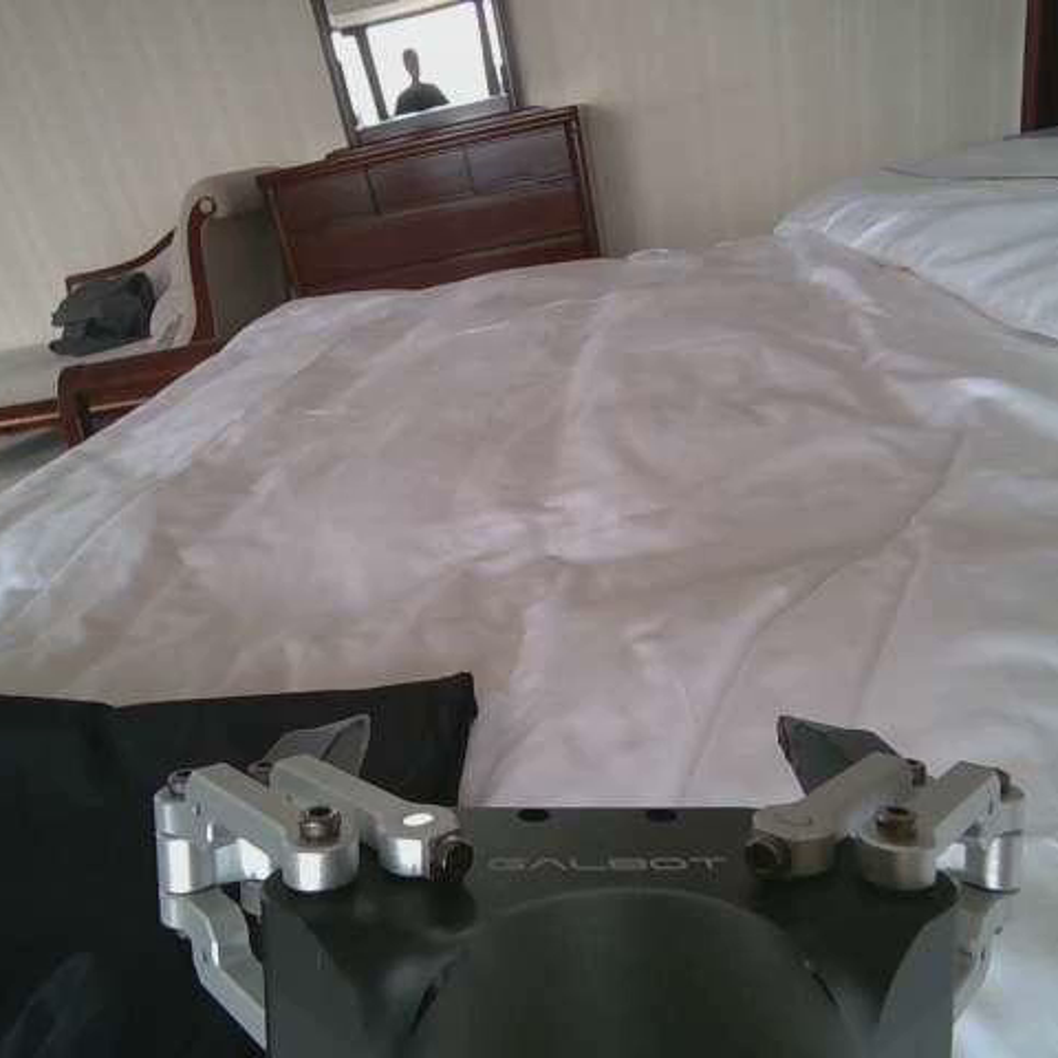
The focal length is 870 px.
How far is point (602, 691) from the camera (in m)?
0.424
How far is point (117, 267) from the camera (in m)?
3.597
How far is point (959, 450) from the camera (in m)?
0.599
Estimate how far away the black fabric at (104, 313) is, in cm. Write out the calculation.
Actual size ≈ 39.8 cm
Opposite edges: (54, 324), (153, 304)
Apparent size = √((153 − 54)² + (324 − 304)²) = 101 px
Depth = focal length × actual size / apparent size = 870 × 39.8 / 101 = 342.8 cm
